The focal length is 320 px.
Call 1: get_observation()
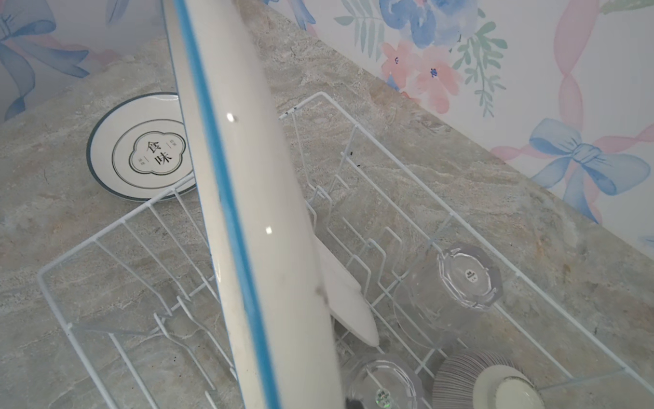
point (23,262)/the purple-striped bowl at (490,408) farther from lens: point (23,262)
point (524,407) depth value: 276mm
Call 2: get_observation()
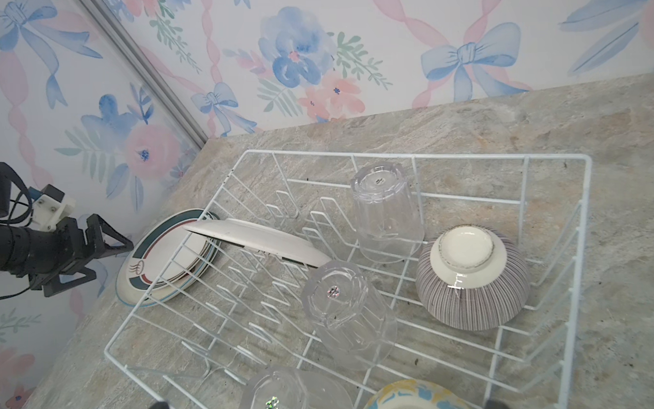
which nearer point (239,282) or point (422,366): point (422,366)
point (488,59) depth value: 528mm
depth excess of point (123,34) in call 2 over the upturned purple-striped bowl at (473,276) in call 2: 459mm
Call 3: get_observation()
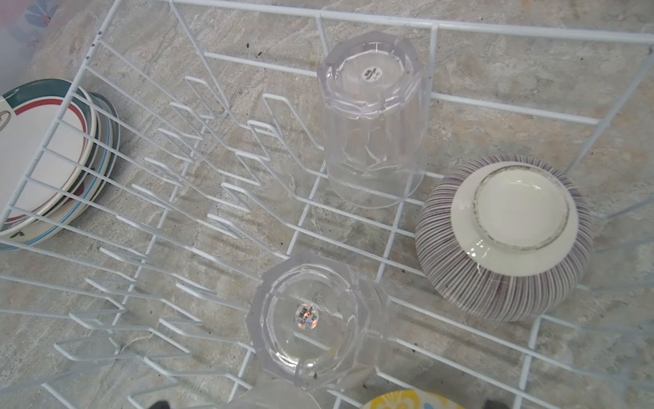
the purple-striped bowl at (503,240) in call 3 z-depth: 183mm
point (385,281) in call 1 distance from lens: 411mm
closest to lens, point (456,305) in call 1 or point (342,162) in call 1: point (456,305) in call 1
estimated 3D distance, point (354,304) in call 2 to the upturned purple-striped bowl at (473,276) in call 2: 117mm
